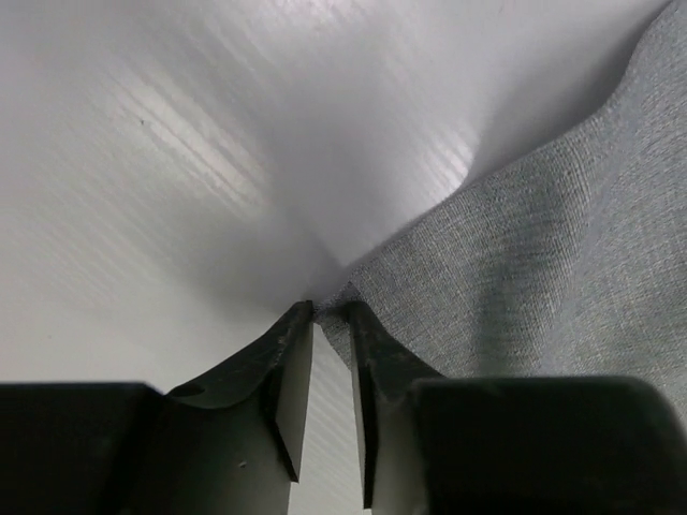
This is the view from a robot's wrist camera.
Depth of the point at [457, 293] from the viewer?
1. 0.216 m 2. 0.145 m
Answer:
2.
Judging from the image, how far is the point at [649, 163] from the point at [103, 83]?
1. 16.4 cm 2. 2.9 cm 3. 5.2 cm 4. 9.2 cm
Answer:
1.
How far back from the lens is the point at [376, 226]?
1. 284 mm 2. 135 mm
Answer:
2.
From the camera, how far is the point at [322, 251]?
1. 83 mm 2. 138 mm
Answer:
2.
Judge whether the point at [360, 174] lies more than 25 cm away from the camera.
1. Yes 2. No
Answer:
2.
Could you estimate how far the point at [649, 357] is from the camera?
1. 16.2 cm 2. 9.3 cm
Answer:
1.
